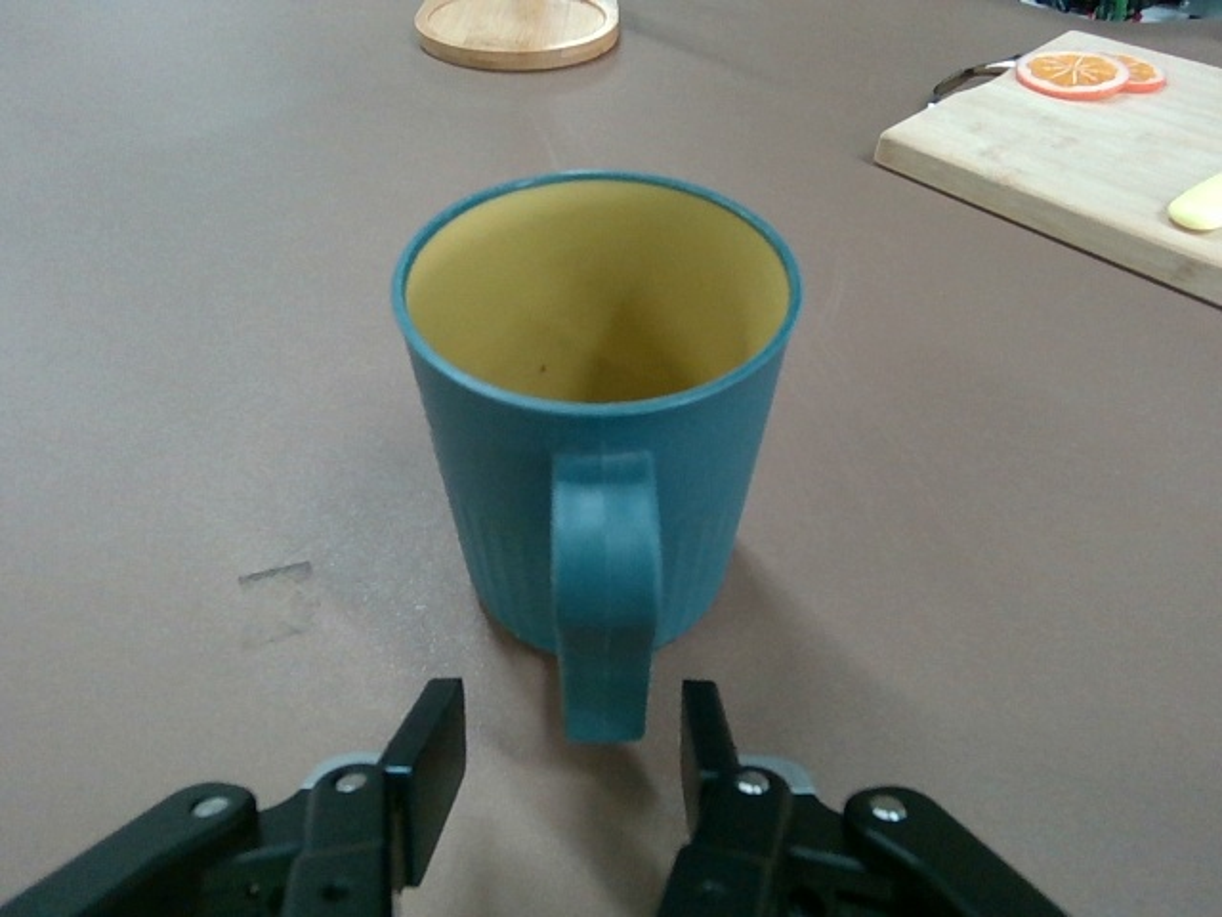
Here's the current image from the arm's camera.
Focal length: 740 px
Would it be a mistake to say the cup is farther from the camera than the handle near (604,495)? no
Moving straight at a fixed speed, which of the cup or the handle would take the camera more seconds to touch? the cup
